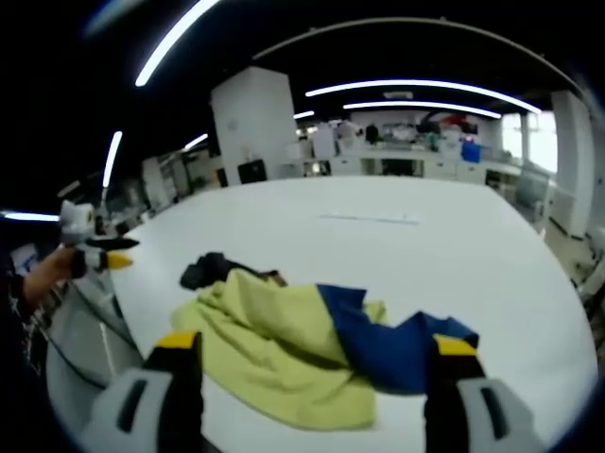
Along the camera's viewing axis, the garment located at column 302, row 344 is 204 millimeters out.
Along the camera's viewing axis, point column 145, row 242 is 740 millimeters out.
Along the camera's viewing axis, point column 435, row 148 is 4165 millimeters out.
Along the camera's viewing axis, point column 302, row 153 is 2590 millimeters out.
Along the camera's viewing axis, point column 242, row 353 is 223 millimeters out.
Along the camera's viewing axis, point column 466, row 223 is 431 millimeters out.
